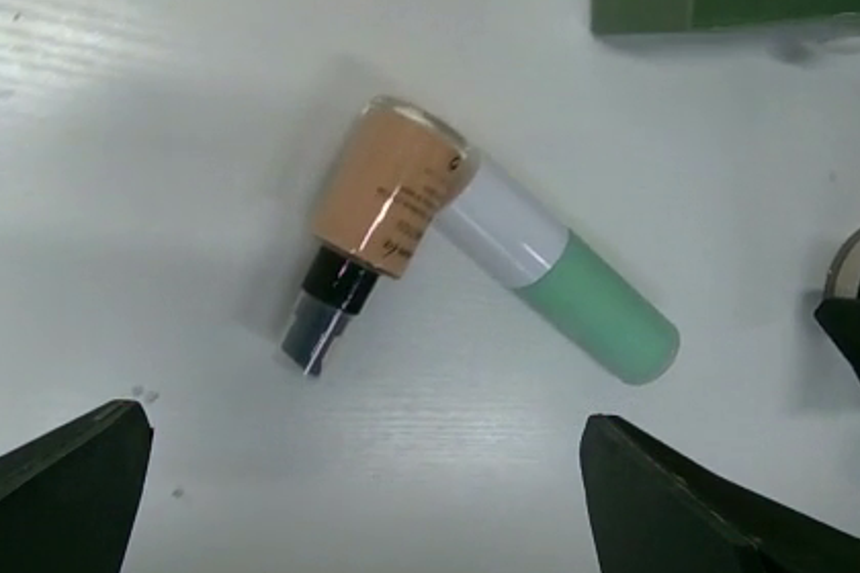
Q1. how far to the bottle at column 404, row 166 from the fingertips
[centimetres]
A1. roughly 12.7 centimetres

